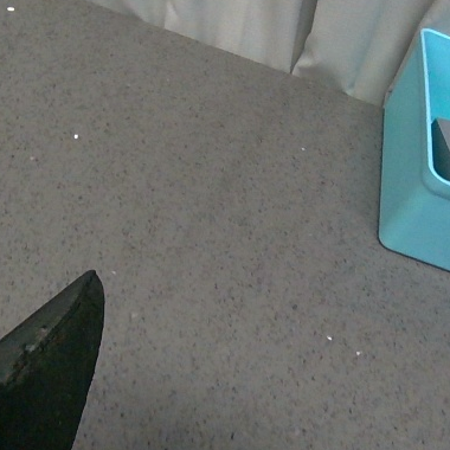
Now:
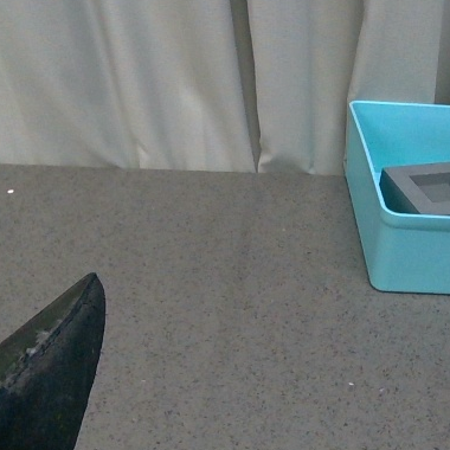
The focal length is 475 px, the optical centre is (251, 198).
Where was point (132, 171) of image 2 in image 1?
[154, 28]
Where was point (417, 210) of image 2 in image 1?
out of view
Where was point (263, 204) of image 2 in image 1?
[288, 112]
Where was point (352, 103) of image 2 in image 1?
[424, 31]
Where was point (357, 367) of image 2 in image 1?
[340, 322]
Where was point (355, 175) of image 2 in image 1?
[398, 114]
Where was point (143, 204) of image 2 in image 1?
[158, 71]
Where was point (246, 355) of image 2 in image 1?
[230, 276]
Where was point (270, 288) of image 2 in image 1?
[272, 209]
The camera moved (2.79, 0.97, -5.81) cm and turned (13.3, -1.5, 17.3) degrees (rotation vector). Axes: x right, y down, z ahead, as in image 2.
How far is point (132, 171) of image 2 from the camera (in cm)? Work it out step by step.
Match in image 1: (154, 28)
Lens distortion: small
Without the rotation = (154, 28) rotated by (-13.3, 1.5, -17.3) degrees = (143, 176)
Parallax in x = 143 − 132 = 11 px
Pixels from centre = 143 − 251 = -108 px
Depth = (focal length × move right − pixels from centre × move ahead) / parallax = (475 × 2.79 − (-108) × (-5.81)) / 11 = (1325.25 − 627.48) / 11 = 697.77 / 11 = 63.4 cm
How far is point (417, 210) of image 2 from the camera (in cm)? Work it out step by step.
Match in image 1: out of view, so can't triangulate
Depth ≈ 43.9 cm
